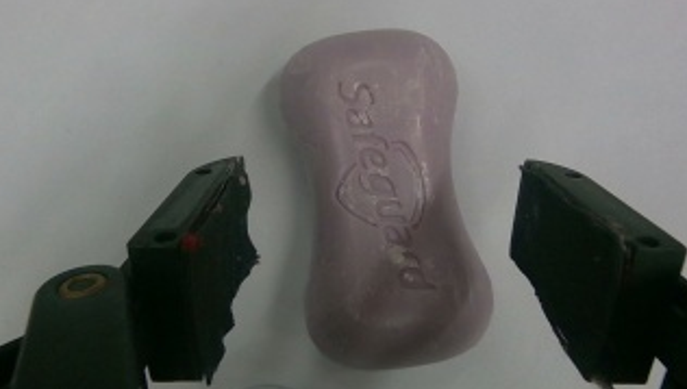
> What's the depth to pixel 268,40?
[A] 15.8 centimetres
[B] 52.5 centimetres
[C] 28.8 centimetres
A
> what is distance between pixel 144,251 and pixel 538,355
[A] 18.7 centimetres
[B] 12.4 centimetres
B
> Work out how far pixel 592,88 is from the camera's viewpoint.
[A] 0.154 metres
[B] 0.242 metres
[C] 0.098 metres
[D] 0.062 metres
A
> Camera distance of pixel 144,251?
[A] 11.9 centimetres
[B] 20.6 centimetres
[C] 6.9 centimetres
C
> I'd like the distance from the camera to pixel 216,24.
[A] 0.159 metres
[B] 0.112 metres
A
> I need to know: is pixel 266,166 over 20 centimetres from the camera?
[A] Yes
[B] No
B
